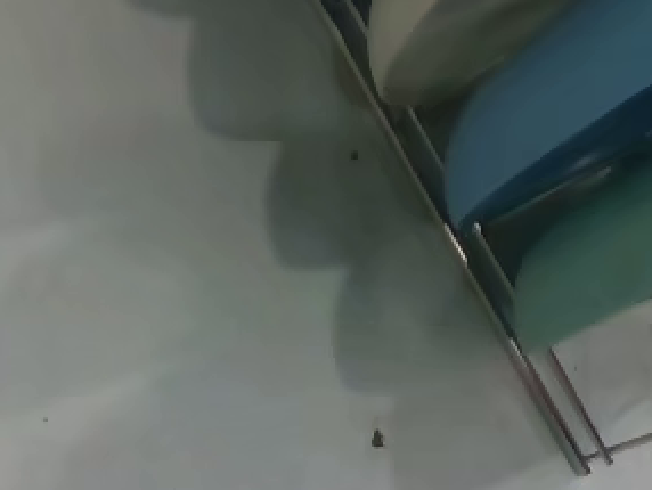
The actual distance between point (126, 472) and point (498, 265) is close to 11.2cm.
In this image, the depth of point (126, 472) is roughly 29.2cm.
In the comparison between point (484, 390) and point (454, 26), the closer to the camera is point (454, 26).
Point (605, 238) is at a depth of 27.8cm.
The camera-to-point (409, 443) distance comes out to 33.4cm.
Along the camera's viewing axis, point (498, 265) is 35.1cm out.
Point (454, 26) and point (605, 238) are 5.5cm apart.
